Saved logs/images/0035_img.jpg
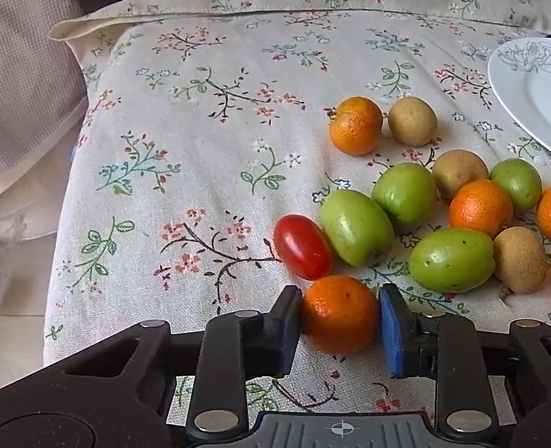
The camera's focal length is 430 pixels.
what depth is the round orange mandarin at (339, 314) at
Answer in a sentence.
From the lens, the round orange mandarin at (339, 314) is about 14.7 cm away.

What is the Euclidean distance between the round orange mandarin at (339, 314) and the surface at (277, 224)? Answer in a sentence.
The distance separating the round orange mandarin at (339, 314) and the surface at (277, 224) is roughly 5.2 cm.

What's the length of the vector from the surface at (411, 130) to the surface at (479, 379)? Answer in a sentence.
Measured point to point, the surface at (411, 130) and the surface at (479, 379) are 17.5 cm apart.

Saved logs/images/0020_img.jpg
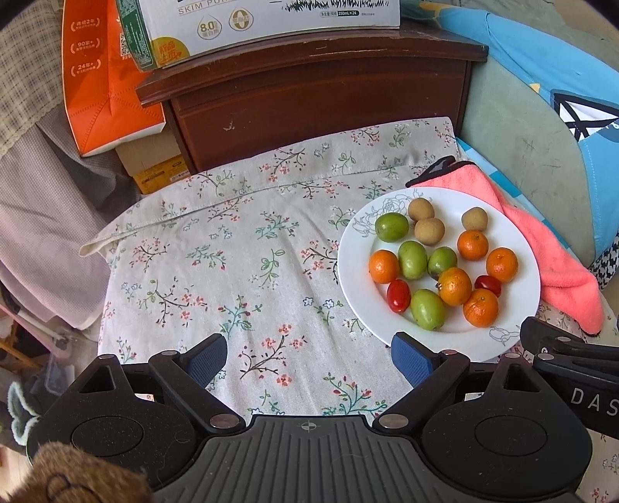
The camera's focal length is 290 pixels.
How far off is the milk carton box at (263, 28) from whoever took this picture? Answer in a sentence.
The camera sees the milk carton box at (263, 28) at a depth of 26.8 cm.

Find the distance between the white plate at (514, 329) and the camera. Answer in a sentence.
Relative to the camera, the white plate at (514, 329) sits at a depth of 19.4 cm.

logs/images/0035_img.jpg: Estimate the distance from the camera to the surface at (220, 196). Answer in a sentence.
Relative to the camera, the surface at (220, 196) sits at a depth of 21.2 cm.

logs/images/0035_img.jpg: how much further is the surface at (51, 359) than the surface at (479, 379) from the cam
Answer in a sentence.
From the camera, the surface at (51, 359) is more distant than the surface at (479, 379) by 8.8 cm.

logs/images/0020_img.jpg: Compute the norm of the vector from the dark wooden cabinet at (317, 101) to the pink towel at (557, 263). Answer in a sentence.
The 3D distance between the dark wooden cabinet at (317, 101) and the pink towel at (557, 263) comes to 34.6 cm.

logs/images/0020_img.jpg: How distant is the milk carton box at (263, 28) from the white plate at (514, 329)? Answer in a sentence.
In the real scene, the white plate at (514, 329) and the milk carton box at (263, 28) are separated by 43.0 cm, point to point.

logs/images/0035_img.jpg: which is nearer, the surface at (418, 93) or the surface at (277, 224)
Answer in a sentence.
Comparing how far the surface at (418, 93) and the surface at (277, 224) are from the camera, the nearer is the surface at (277, 224).

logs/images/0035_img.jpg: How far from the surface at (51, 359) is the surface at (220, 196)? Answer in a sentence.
As the crow flies, the surface at (220, 196) to the surface at (51, 359) is 11.2 cm.

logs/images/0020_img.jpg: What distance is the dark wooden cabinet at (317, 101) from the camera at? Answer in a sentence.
From the lens, the dark wooden cabinet at (317, 101) is about 32.9 cm away.

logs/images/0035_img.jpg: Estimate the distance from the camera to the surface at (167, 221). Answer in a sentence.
The image puts the surface at (167, 221) at a depth of 20.1 cm.

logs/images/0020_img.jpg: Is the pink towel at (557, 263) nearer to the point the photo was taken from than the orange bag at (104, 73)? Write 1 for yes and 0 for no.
1

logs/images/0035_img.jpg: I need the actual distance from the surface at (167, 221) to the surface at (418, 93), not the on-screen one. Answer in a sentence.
The 3D distance between the surface at (167, 221) and the surface at (418, 93) comes to 18.1 cm.

